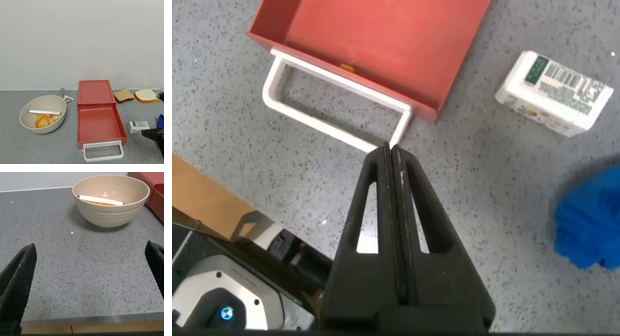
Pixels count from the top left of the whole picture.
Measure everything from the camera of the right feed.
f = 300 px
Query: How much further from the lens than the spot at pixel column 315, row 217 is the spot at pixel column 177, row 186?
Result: 74.0 cm
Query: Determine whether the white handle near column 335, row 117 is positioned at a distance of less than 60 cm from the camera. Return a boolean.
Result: true
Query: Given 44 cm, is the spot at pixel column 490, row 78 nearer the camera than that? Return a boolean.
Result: true
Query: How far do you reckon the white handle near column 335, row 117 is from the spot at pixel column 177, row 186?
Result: 106.5 cm
